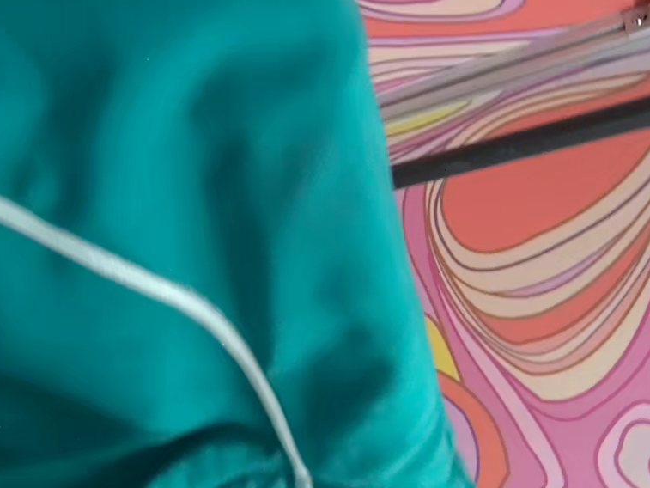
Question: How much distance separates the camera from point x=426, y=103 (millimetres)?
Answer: Roughly 905 mm from the viewpoint.

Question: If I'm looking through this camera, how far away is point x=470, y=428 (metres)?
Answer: Close to 0.765 m.

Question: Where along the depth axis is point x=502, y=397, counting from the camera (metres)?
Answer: Looks like 0.764 m.

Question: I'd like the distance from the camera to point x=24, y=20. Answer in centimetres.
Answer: 6.6 cm, roughly.

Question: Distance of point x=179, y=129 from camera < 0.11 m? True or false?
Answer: true

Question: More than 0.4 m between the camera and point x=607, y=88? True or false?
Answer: true

